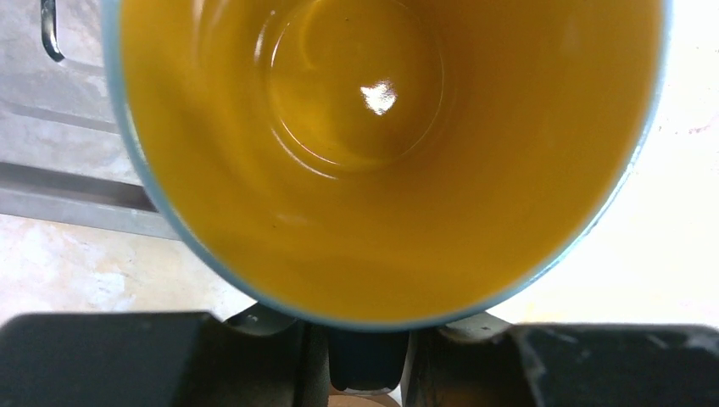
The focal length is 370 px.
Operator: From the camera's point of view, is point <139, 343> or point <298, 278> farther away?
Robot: point <298, 278>
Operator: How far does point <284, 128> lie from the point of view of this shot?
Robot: 15.5 cm
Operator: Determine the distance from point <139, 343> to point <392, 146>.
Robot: 14.1 cm
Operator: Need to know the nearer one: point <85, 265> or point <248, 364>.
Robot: point <248, 364>
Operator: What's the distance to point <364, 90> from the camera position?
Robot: 16.1 cm
